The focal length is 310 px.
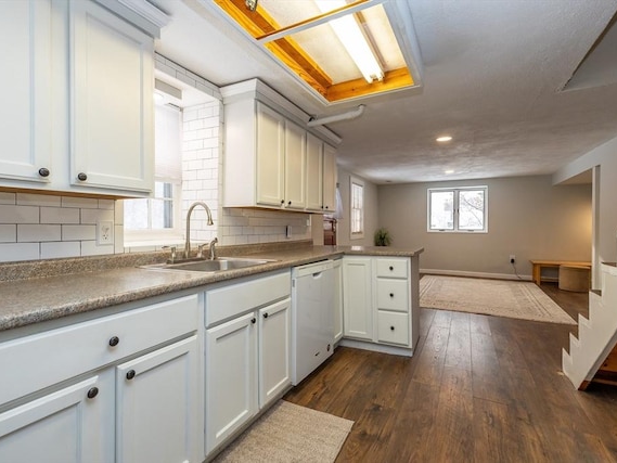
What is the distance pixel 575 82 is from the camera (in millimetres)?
2474

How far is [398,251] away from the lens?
277 cm

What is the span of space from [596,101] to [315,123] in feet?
8.11

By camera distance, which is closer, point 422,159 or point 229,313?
point 229,313

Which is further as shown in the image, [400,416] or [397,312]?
[397,312]

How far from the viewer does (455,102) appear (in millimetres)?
2736

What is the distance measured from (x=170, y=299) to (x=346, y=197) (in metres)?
4.99

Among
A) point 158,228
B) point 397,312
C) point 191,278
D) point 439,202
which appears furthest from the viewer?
point 439,202

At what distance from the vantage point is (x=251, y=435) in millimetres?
1712

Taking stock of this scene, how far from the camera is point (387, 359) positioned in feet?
8.98

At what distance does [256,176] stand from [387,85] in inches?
44.1

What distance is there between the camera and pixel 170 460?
1253 millimetres

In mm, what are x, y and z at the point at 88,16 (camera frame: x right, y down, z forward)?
(-893, -871, 1276)

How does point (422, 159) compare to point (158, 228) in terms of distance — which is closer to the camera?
point (158, 228)

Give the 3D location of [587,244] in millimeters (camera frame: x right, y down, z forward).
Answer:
(5556, 259, 6251)

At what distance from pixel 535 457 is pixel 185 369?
1.75 m

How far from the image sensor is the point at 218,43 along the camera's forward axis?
1.80 meters

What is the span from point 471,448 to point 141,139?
2.27 metres

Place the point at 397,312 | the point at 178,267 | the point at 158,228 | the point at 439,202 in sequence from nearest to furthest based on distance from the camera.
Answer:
the point at 178,267 < the point at 158,228 < the point at 397,312 < the point at 439,202

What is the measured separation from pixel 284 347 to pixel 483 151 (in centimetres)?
411

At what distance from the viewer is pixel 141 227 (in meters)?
2.12

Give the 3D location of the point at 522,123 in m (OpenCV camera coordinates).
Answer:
(2.24, -1.14, 3.29)

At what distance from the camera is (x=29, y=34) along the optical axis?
1.11 metres
